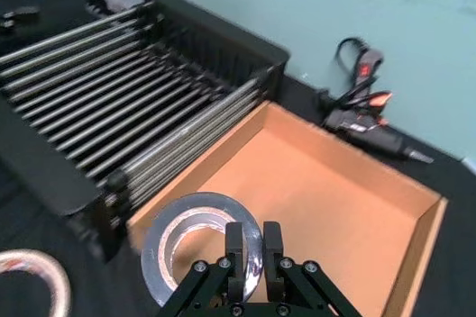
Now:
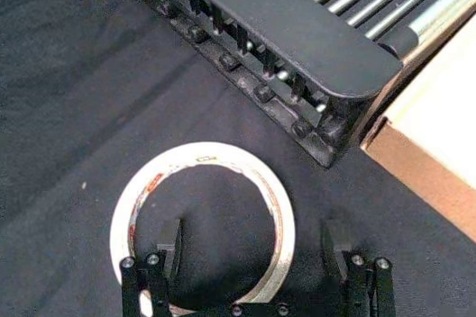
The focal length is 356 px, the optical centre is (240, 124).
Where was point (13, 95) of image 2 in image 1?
out of view
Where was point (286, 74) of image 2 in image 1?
hidden
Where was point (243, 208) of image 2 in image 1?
[35, 299]
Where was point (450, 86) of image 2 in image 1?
hidden
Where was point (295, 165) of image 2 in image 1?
[82, 262]
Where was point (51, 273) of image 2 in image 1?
out of view
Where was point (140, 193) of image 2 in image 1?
out of view
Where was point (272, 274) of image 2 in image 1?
out of view
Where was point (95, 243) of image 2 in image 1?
out of view
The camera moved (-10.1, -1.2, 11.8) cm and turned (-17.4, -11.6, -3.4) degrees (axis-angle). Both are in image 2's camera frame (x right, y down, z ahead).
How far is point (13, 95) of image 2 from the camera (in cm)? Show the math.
Match in image 1: out of view, so can't triangulate
Depth: about 23.2 cm
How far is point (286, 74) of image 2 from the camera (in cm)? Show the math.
Match in image 1: hidden, so can't triangulate
Depth: about 20.5 cm
